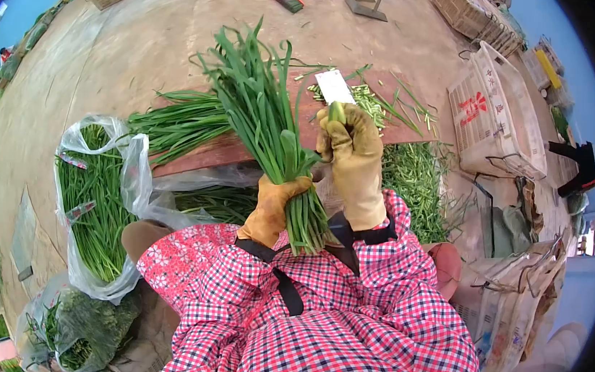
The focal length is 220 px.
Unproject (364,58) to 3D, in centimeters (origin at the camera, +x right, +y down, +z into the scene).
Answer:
(40.6, -74.8, 110.5)

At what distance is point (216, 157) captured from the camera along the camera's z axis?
0.558 meters

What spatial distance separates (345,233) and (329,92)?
1.403 feet

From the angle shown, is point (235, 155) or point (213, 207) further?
point (213, 207)

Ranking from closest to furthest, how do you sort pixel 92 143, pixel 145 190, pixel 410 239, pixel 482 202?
pixel 410 239 < pixel 145 190 < pixel 92 143 < pixel 482 202

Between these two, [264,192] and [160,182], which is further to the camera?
[160,182]

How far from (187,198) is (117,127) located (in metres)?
0.367

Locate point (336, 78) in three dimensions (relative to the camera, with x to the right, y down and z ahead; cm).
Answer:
(12.0, -31.8, 59.7)

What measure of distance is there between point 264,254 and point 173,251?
226mm

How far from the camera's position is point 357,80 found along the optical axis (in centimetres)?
64.0

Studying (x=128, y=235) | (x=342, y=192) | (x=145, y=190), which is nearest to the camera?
(x=342, y=192)

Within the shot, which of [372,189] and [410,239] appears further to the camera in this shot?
[410,239]

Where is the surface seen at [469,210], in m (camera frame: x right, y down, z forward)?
(1.029, 0.126, 1.026)

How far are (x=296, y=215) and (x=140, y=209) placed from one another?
40.5 centimetres

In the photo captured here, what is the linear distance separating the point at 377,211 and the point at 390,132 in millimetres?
419

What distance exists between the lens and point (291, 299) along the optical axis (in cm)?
37.7

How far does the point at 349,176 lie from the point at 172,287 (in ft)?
1.330

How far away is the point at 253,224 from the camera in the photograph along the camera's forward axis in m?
0.355

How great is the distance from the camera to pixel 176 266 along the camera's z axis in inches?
15.88

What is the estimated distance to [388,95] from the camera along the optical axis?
2.113 ft

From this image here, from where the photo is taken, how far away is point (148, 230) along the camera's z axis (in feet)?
1.399

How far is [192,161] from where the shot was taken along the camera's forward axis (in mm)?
550

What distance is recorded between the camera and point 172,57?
99.5 centimetres
